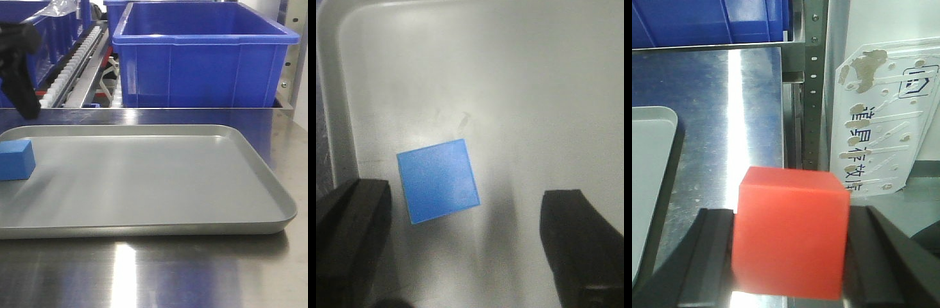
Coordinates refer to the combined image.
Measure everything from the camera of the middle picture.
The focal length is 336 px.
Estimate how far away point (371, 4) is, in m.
0.212
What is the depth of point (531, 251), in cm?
20.6
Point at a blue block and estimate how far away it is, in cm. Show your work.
Location: (437, 179)
Endpoints: (403, 189), (472, 172)
Span in the image = √((472 - 403)² + (189 - 172)²) = 71 px
Real span ≈ 3.5 cm
Distance = focal length × real span / span in the image = 336 × 3.5 / 71 = 16.6 cm
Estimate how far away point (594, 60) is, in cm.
23.1
